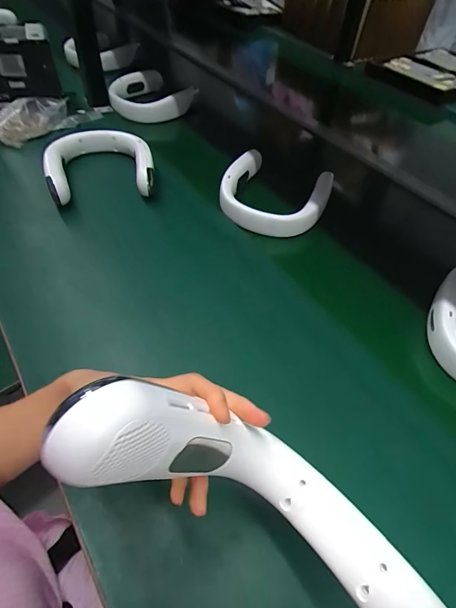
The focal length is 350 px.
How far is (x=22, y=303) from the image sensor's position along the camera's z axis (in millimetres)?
560

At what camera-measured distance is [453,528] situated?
14.69 inches

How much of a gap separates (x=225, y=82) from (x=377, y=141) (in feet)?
3.145

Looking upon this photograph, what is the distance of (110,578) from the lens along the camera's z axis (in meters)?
0.304

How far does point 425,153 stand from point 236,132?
741mm

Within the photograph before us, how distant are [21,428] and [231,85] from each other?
115.1 centimetres

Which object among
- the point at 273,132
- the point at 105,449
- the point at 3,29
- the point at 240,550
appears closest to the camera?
the point at 105,449

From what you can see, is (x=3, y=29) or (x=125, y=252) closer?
(x=125, y=252)

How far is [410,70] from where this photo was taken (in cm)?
115.1

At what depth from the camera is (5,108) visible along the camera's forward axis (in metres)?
0.758

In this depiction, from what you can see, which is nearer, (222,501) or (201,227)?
(222,501)

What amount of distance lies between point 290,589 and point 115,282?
47.4 centimetres

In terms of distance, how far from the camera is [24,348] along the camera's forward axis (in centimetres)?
55.7

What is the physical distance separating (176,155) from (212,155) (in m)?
0.107

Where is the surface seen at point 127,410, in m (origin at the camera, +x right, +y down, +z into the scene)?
(-0.043, 0.046, 0.153)

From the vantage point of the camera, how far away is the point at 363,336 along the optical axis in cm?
48.8

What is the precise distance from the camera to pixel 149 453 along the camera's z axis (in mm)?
171

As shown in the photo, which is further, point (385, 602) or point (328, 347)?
point (328, 347)

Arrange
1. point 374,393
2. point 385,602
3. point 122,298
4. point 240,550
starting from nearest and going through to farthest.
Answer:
1. point 385,602
2. point 240,550
3. point 374,393
4. point 122,298

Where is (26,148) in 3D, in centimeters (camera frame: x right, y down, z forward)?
(-41.2, -31.8, 72.5)

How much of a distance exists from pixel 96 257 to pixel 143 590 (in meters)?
0.463

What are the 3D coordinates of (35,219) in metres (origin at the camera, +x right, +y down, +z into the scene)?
(-0.327, -0.143, 0.601)

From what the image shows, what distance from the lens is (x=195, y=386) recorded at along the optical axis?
0.233m
